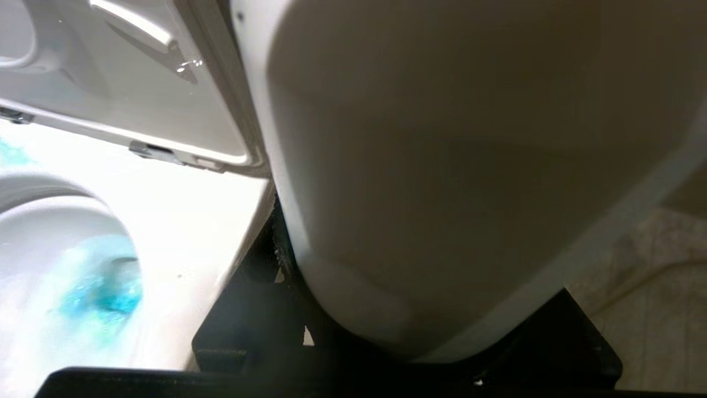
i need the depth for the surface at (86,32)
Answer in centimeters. approximately 21.0 centimeters
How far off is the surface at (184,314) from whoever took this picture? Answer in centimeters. approximately 33.3 centimeters
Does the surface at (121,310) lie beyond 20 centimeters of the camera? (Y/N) Y
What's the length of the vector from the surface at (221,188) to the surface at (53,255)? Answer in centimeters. approximately 27.9 centimeters
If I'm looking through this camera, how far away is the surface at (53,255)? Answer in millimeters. approximately 450 millimeters
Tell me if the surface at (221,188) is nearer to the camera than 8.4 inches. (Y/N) N
